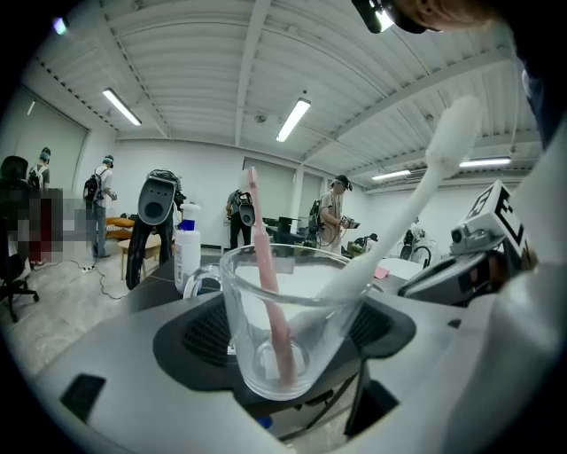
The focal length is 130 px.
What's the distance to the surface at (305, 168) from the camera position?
about 4.06 m
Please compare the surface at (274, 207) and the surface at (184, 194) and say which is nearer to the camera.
the surface at (184, 194)
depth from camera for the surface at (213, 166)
about 3.06 m
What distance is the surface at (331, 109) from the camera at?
about 1.79 m
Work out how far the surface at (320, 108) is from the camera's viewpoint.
about 1.82 m
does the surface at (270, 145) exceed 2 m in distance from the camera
yes
